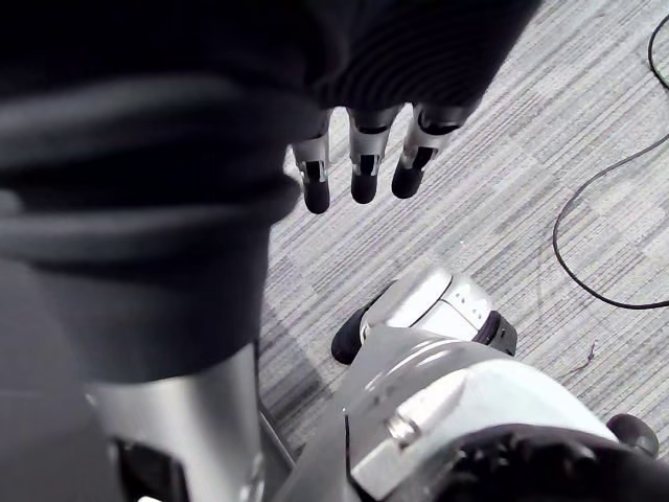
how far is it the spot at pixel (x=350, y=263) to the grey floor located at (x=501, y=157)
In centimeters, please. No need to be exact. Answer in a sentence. The 3D distance between the spot at pixel (x=350, y=263) and the grey floor located at (x=501, y=157) comes to 39 cm.
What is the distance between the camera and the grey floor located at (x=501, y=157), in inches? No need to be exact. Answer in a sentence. Seen from the camera, the grey floor located at (x=501, y=157) lies at a depth of 27 in.
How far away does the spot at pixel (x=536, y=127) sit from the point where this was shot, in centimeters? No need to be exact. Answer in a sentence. Seen from the camera, the spot at pixel (x=536, y=127) lies at a depth of 67 cm.
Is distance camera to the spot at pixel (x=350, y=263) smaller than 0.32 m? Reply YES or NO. NO
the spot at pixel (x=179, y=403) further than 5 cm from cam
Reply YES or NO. YES
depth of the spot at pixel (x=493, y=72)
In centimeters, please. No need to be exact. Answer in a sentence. The spot at pixel (x=493, y=72) sits 8 cm from the camera.
